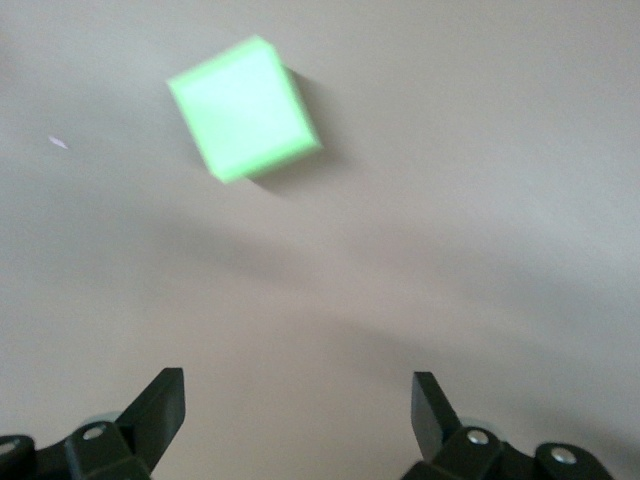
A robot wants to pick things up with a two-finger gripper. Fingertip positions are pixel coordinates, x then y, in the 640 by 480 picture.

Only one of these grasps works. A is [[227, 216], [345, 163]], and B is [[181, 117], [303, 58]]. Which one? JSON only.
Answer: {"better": "B", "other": "slips"}

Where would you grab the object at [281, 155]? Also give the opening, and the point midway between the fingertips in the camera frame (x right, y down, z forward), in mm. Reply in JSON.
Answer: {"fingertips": [[193, 142], [312, 75]], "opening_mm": 89, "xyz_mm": [-46, -86, 247]}

